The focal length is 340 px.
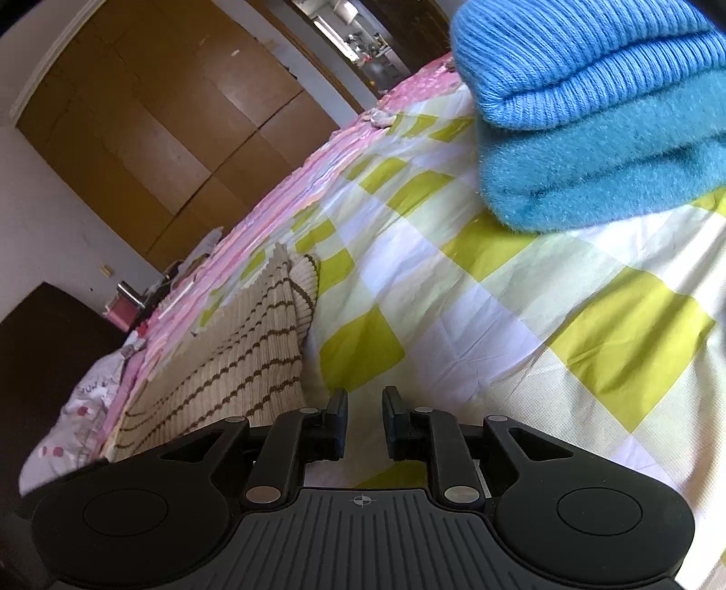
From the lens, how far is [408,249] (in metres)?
0.241

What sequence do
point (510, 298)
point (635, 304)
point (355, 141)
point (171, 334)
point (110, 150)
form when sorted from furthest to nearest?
point (110, 150) > point (171, 334) > point (355, 141) > point (510, 298) > point (635, 304)

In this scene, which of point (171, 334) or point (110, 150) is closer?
point (171, 334)

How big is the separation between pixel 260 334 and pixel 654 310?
0.239 meters

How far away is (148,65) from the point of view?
4.804 ft

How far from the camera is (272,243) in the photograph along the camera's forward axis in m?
0.509

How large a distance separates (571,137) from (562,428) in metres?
0.118

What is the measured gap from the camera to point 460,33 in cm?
11.9

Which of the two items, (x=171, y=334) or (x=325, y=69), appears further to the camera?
(x=325, y=69)

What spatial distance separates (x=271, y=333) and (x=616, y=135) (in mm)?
237

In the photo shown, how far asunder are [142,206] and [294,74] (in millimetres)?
1410

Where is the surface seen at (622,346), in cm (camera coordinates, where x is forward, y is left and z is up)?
(9.8, -9.5, -1.2)

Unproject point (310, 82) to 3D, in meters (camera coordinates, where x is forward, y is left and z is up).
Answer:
(1.992, 0.386, 1.648)

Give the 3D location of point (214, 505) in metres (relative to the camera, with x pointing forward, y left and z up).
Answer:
(0.050, 0.027, -0.035)

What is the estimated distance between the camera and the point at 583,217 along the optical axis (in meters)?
0.136

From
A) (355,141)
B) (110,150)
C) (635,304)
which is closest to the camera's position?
(635,304)

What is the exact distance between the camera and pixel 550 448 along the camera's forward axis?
69 millimetres

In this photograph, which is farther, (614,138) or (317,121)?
(317,121)

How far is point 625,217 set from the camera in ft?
0.408

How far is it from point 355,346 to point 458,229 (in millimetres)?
102

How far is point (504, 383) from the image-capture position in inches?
4.97

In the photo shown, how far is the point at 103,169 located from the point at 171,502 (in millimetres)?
2705

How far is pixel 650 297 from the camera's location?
0.098 meters
